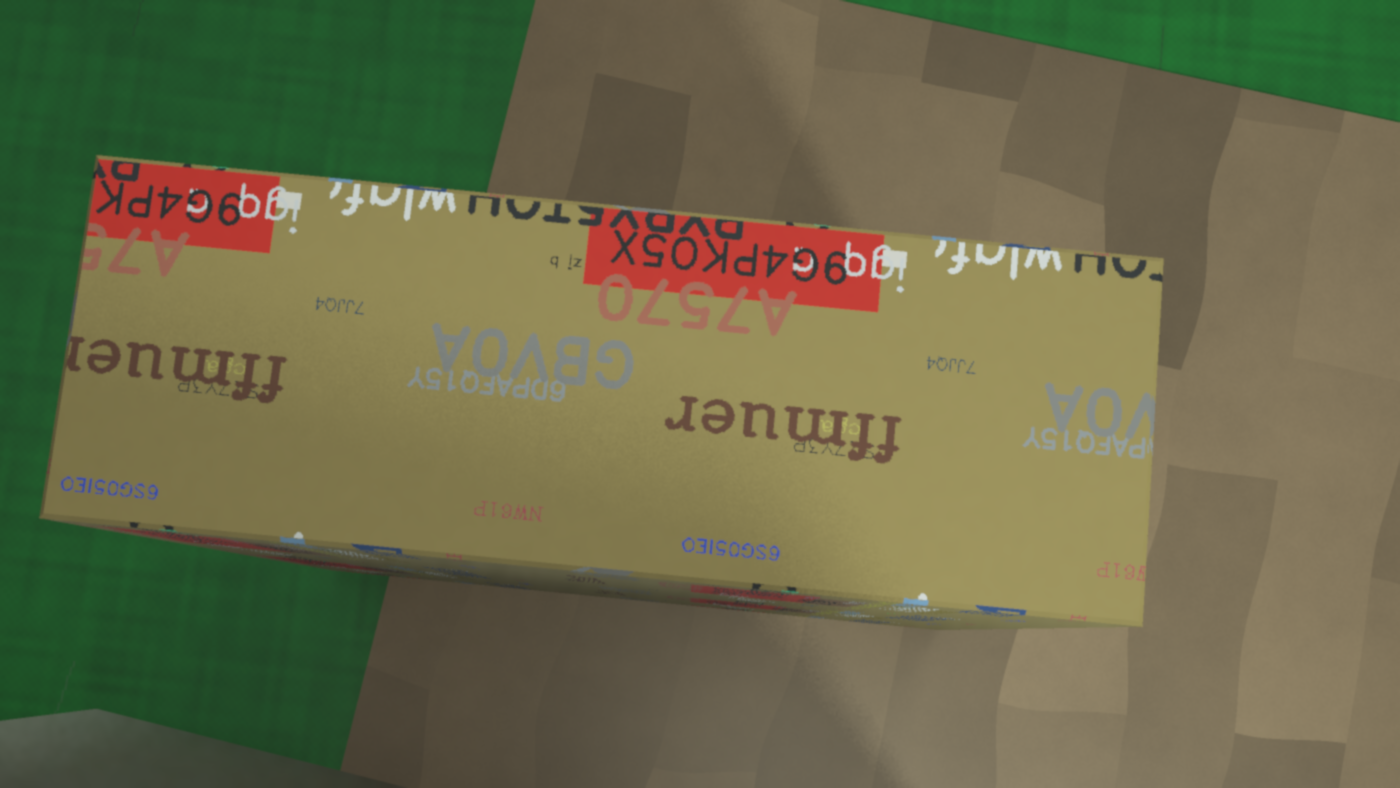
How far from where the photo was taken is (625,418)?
25.5 cm

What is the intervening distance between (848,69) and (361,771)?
0.807ft

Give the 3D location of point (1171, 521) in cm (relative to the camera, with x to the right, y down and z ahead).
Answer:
(13.4, 3.6, 46.5)

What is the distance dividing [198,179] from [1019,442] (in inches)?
5.38

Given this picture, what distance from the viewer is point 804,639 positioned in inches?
18.09

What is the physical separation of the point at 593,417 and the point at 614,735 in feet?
0.723

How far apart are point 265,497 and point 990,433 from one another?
0.372 feet

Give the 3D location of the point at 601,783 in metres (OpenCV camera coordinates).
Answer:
(-0.027, 0.108, 0.453)

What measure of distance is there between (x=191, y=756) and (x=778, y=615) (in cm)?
16.1

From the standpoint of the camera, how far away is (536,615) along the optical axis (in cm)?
46.0

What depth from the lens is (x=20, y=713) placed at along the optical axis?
457 millimetres

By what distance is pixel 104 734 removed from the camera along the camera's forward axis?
41.2cm

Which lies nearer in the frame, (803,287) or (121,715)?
(803,287)

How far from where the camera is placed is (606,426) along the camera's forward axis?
0.837 feet

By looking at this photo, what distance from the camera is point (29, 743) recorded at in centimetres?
37.0

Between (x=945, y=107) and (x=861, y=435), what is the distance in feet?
0.819

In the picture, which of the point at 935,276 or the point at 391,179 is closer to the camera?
the point at 935,276

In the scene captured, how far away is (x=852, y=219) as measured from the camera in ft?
1.566

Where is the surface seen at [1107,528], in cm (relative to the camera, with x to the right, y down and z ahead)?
(6.3, 2.1, 25.3)

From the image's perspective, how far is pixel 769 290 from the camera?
258 millimetres
